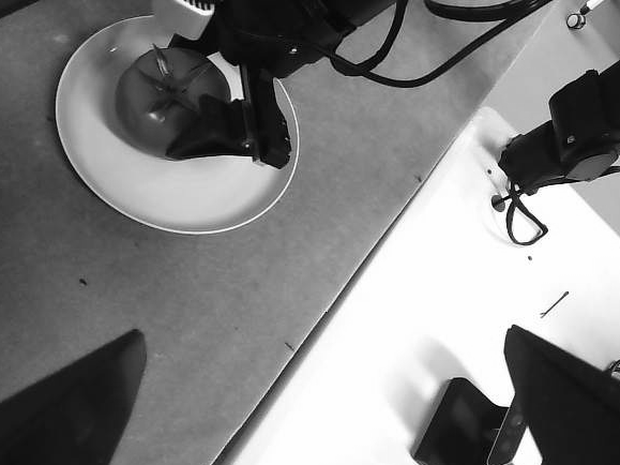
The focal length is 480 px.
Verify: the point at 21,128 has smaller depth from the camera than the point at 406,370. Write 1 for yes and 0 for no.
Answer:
1
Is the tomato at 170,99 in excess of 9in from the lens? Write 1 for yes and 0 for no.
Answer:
1
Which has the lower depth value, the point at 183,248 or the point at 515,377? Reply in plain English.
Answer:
The closer one is the point at 515,377.
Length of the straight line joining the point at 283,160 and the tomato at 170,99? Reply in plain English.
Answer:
About 3.5in.
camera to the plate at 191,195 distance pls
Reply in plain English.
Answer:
Roughly 15.3in.
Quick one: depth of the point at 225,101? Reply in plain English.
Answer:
14.4in.
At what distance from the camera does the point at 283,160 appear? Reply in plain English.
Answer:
13.4in from the camera.
